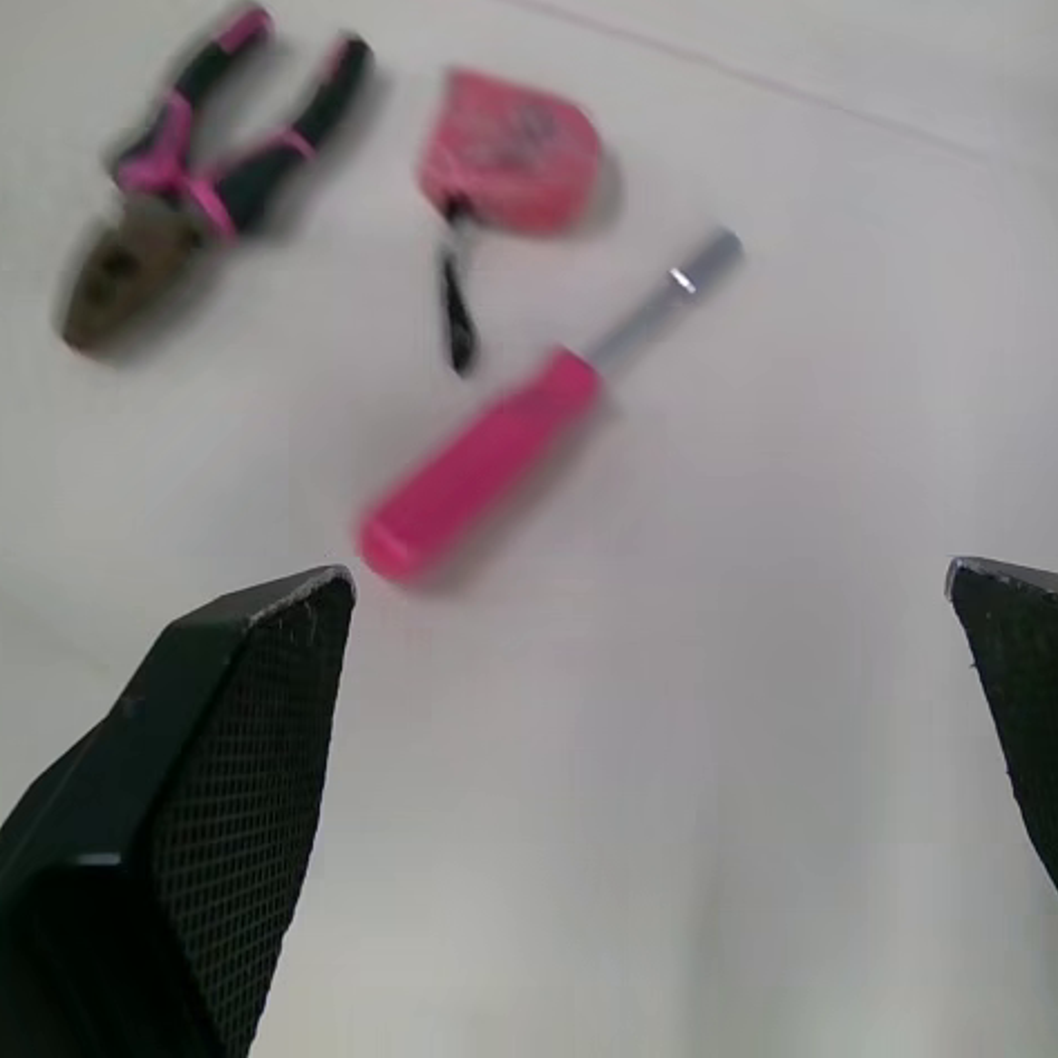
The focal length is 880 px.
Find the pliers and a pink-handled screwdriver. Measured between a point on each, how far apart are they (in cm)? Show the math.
Pliers: at (180, 209), depth ~ 25.8 cm
Pink-handled screwdriver: at (419, 522), depth ~ 22.2 cm
Gap in the image plane ~ 12.2 cm
Depth gap = 25.8 - 22.2 = 3.6 cm
Straight-line distance = sqrt(gap in the image plane**2 + depth gap**2) = sqrt(12.2**2 + 3.6**2) = 12.7 cm
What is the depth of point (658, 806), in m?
0.215
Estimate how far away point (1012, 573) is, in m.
0.093
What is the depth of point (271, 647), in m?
0.076
